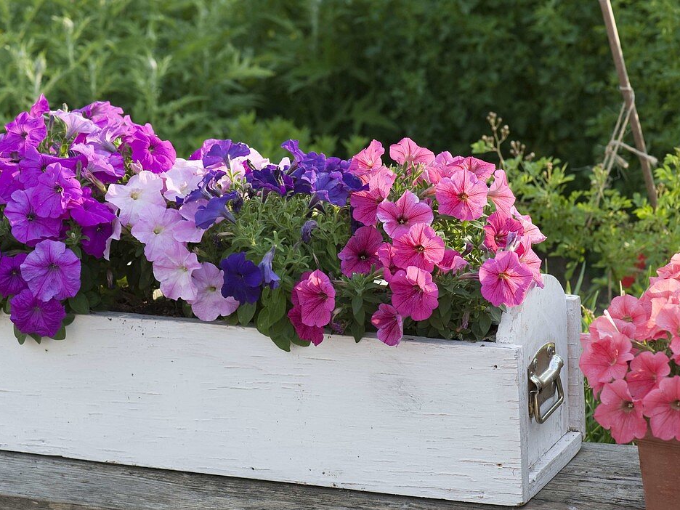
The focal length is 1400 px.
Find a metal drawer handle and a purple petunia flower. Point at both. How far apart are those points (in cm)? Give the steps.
Metal drawer handle: at (545, 381), depth ≈ 138.9 cm
Purple petunia flower: at (51, 271), depth ≈ 142.1 cm
Difference across the image ≈ 50.7 cm
Depth difference = 142.1 - 138.9 = 3.2 cm
Total distance = √(difference across the image² + depth difference²) = √(50.7² + 3.2²) = 50.8 cm
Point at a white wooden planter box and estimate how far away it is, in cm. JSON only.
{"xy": [292, 401], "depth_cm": 142.0}
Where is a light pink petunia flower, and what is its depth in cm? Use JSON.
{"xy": [620, 413], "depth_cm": 123.9}
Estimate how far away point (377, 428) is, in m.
1.398
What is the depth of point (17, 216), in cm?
141.9
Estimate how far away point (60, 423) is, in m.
1.524
